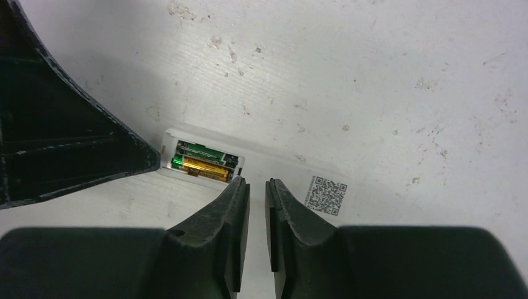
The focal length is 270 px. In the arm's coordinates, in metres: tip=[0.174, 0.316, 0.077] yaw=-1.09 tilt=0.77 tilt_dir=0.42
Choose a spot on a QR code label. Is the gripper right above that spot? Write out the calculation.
QR code label: pixel (327, 191)
Spot straight below the gripper: (253, 166)
Error right in the image ≈ 0.056 m
Error up in the image ≈ -0.020 m
Image right, in the arm's axes = (cos(yaw), sin(yaw)) = (cos(-1.09), sin(-1.09)) = (0.462, -0.887)
Image up, in the arm's axes = (-sin(yaw), cos(yaw)) = (0.887, 0.462)
Move = error right · image right + error up · image up = 0.056 · (0.462, -0.887) + (-0.020) · (0.887, 0.462) = (0.008, -0.059) m
Goal = tip + move = (0.174, 0.316) + (0.008, -0.059) = (0.182, 0.257) m
Length of the move = √(0.008² + (-0.059)²) = 0.060 m
Lined up (within 0.02 m)? 0.060 ≥ 0.02, so no
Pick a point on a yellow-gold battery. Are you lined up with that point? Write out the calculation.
Yellow-gold battery: pixel (197, 167)
Spot straight below the gripper: (253, 166)
Error right in the image ≈ -0.041 m
Error up in the image ≈ -0.001 m
Image right, in the arm's axes = (cos(yaw), sin(yaw)) = (cos(-1.09), sin(-1.09)) = (0.462, -0.887)
Image up, in the arm's axes = (-sin(yaw), cos(yaw)) = (0.887, 0.462)
Move = error right · image right + error up · image up = -0.041 · (0.462, -0.887) + (-0.001) · (0.887, 0.462) = (-0.020, 0.036) m
Goal = tip + move = (0.174, 0.316) + (-0.020, 0.036) = (0.154, 0.352) m
Length of the move = √((-0.020)² + 0.036²) = 0.041 m
Lined up (within 0.02 m)? 0.041 ≥ 0.02, so no
